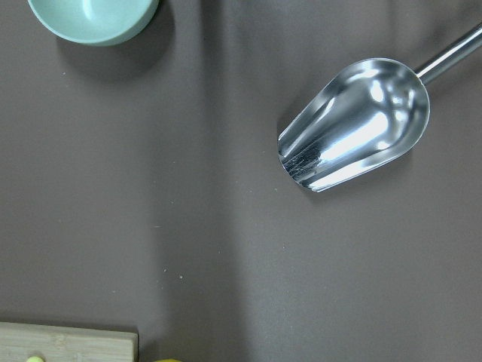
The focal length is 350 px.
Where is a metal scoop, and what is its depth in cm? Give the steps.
Location: (369, 116)
Endpoints: (366, 59), (407, 150)
Span in pixels = sqrt((407 - 366)**2 + (150 - 59)**2) = 100 px
Real span ~ 9.3 cm
Distance from the camera = focal length * real span / span in pixels = 350 * 9.3 / 100 = 32.6 cm
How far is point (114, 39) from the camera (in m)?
0.339
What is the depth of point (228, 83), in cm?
37.5
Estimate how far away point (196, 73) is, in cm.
37.8
